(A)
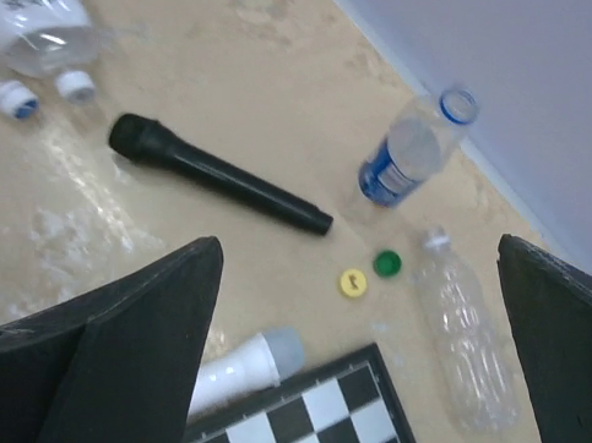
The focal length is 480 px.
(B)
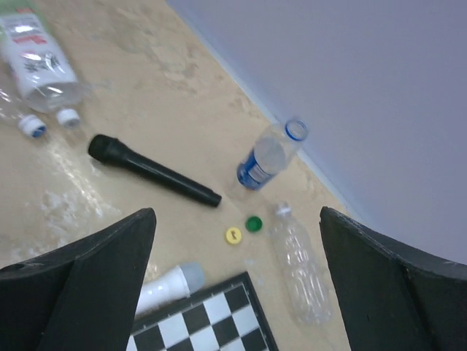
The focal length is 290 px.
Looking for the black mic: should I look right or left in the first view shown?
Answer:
Left
